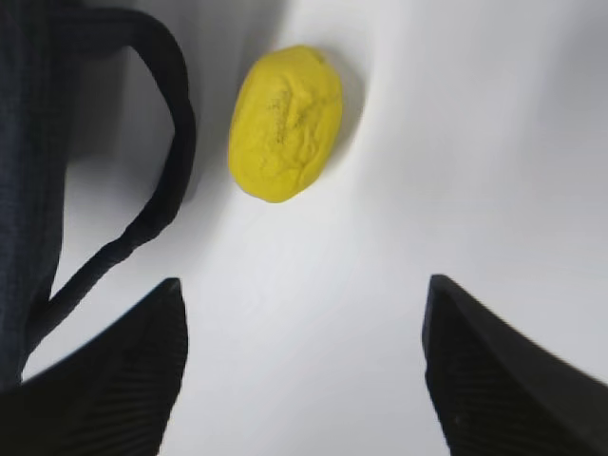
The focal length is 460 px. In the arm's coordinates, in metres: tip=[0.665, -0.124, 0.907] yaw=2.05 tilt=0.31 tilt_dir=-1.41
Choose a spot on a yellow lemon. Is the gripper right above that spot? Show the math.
Yellow lemon: at (285, 123)
Going straight down, the gripper lands at: (365, 188)
Error right in the image ≈ -0.028 m
Error up in the image ≈ 0.036 m
Image right, in the arm's axes = (cos(yaw), sin(yaw)) = (cos(2.05), sin(2.05)) = (-0.461, 0.887)
Image up, in the arm's axes = (-sin(yaw), cos(yaw)) = (-0.887, -0.461)
Move = error right × image right + error up × image up = -0.028 × (-0.461, 0.887) + 0.036 × (-0.887, -0.461) = (-0.019, -0.041) m
Target = tip + move = (0.665, -0.124) + (-0.019, -0.041) = (0.646, -0.165) m
Distance to move = √((-0.019)² + (-0.041)²) = 0.045 m
Lined up (within 0.02 m)? 0.045 ≥ 0.02, so no
